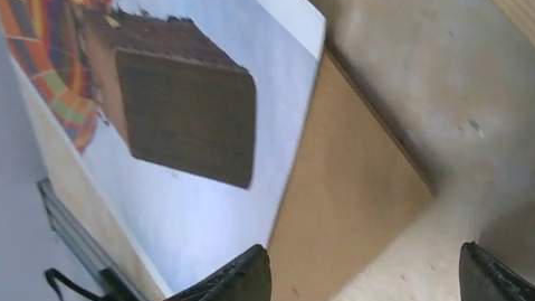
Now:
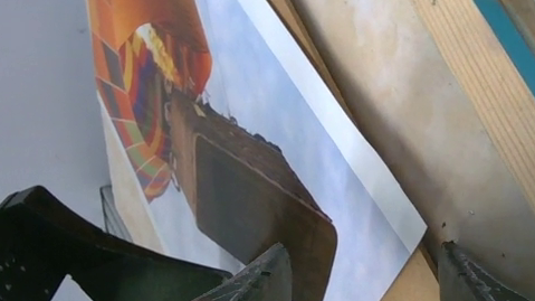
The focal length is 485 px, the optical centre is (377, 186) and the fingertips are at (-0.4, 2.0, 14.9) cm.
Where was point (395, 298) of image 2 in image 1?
[316, 122]
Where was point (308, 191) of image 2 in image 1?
[223, 51]
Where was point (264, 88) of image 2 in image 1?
out of view
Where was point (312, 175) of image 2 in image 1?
[223, 30]
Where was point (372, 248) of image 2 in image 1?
[286, 78]
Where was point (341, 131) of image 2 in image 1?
out of view
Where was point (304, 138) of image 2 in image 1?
out of view
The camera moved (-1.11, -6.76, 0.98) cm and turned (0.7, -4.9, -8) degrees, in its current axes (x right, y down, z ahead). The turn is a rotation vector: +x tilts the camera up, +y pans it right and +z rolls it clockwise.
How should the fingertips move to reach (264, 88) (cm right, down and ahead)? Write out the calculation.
Same point in image 1: out of view, so can't triangulate
Depth by eye ≈ 20.4 cm
Right of the camera = (x − centre x) × depth ÷ focal length = (264 − 377) × 20.4 ÷ 485 = -4.8 cm
Down from the camera = (y − centre y) × depth ÷ focal length = (88 − 186) × 20.4 ÷ 485 = -4.1 cm
Offset = (right, down, depth) − fingertips = (-4.8, -4.1, 20.4) − (-0.4, 2.0, 14.9) = (-4.4, -6.1, 5.5) cm
Between the fingers? no
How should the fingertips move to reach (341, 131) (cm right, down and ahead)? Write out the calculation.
Same point in image 1: out of view, so can't triangulate
Depth by eye ≈ 16.6 cm
Right of the camera = (x − centre x) × depth ÷ focal length = (341 − 377) × 16.6 ÷ 485 = -1.2 cm
Down from the camera = (y − centre y) × depth ÷ focal length = (131 − 186) × 16.6 ÷ 485 = -1.9 cm
Offset = (right, down, depth) − fingertips = (-1.2, -1.9, 16.6) − (-0.4, 2.0, 14.9) = (-0.8, -3.9, 1.7) cm
Between the fingers? no
